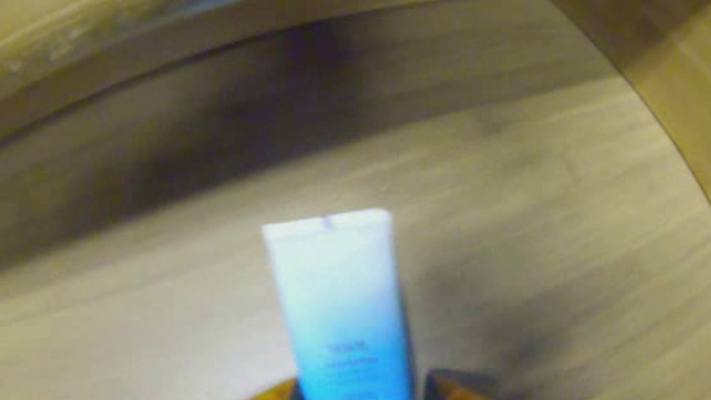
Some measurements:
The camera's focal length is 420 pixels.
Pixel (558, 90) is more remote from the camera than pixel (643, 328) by 5.5 cm.
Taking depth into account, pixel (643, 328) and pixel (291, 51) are 24.3 cm apart.
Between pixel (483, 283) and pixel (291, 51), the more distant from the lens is pixel (291, 51).
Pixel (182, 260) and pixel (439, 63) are 17.4 cm apart.
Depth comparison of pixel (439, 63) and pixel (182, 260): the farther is pixel (439, 63).
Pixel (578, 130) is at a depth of 19.9 cm.
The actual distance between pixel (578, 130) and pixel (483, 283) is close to 11.1 cm.
